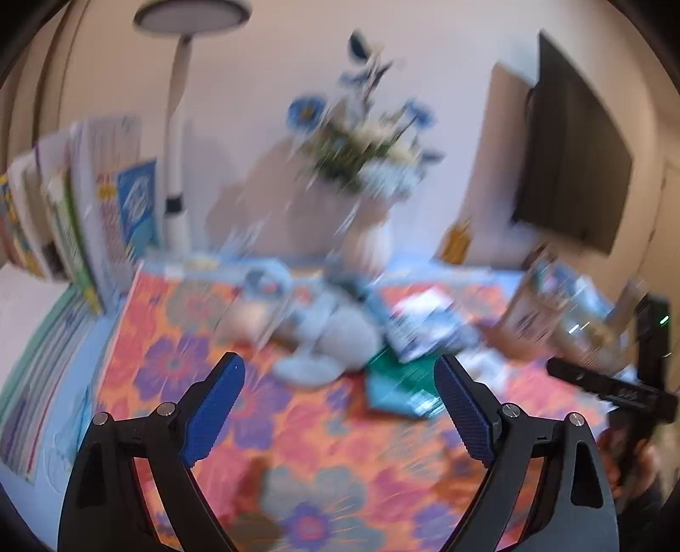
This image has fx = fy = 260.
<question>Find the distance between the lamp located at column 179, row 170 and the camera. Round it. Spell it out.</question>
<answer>Thirty-four centimetres</answer>
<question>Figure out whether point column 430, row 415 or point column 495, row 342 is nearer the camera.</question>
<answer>Point column 430, row 415</answer>
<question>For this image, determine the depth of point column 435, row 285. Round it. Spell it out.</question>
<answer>Fifty centimetres</answer>
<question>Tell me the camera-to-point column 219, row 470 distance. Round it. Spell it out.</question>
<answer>Seventeen centimetres</answer>
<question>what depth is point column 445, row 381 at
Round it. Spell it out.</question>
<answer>Ten centimetres</answer>
